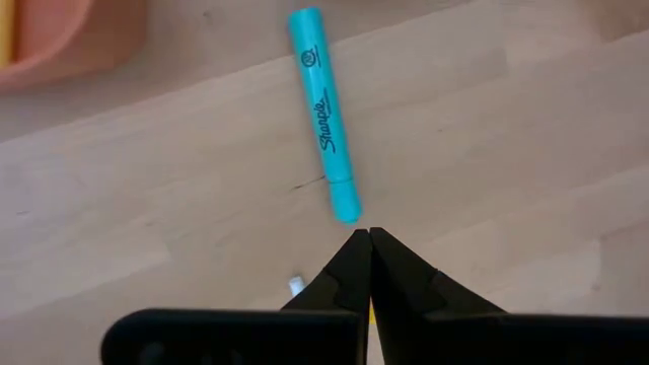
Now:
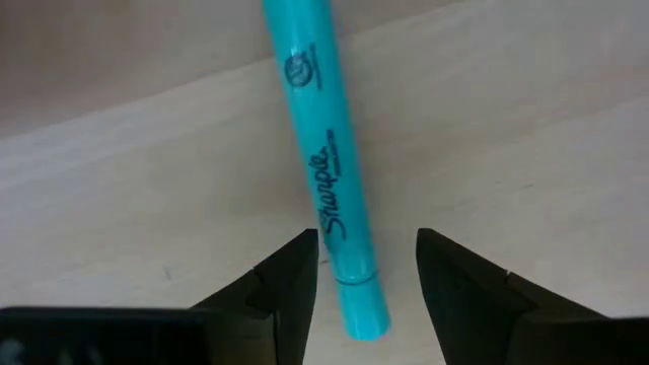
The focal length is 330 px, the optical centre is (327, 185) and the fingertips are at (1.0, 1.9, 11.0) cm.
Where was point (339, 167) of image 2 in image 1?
[330, 109]
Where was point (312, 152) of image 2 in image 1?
[316, 102]
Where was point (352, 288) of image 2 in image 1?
[337, 185]
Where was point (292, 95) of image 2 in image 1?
[305, 71]
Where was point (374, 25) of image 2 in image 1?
[347, 36]
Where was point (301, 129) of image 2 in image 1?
[310, 89]
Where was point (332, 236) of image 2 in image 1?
[327, 151]
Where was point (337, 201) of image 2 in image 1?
[329, 129]
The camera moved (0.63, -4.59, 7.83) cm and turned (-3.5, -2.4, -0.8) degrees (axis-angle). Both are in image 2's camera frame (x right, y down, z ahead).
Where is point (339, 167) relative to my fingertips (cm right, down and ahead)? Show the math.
Same point in image 1: (330, 109)
Lens distortion: small
With the camera's turn undone = (330, 109) rotated by (3.5, 2.4, 0.8) degrees = (345, 87)
Disparity in y = 87 - 167 = -80 px
Pixels from centre = 87 - 185 = -98 px
Depth = (focal length × move down - pixels from centre × move ahead) / disparity = (330 × (-4.59) - (-98) × 7.83) / (-80) = (-1514.7 - (-767.34)) / (-80) = -747.36 / (-80) = 9.3 cm
Right of the camera = (x - centre x) × depth / focal length = (339 - 327) × 9.3 / 330 = 0.3 cm
Down from the camera = (y - centre y) × depth / focal length = (167 - 185) × 9.3 / 330 = -0.5 cm
Offset = (right, down, depth) - fingertips = (0.3, -0.5, 9.3) - (1.0, 1.9, 11.0) = (-0.7, -2.4, -1.7) cm
Between the fingers? no
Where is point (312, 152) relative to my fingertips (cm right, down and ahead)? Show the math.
Same point in image 1: (316, 102)
Lens distortion: small
With the camera's turn undone = (316, 102) rotated by (3.5, 2.4, 0.8) degrees = (331, 80)
Disparity in y = 80 - 152 = -72 px
Pixels from centre = 80 - 185 = -105 px
Depth = (focal length × move down - pixels from centre × move ahead) / disparity = (330 × (-4.59) - (-105) × 7.83) / (-72) = (-1514.7 - (-822.15)) / (-72) = -692.55 / (-72) = 9.6 cm
Right of the camera = (x - centre x) × depth / focal length = (312 - 327) × 9.6 / 330 = -0.4 cm
Down from the camera = (y - centre y) × depth / focal length = (152 - 185) × 9.6 / 330 = -1.0 cm
Offset = (right, down, depth) - fingertips = (-0.4, -1.0, 9.6) - (1.0, 1.9, 11.0) = (-1.4, -2.9, -1.4) cm
Between the fingers? no
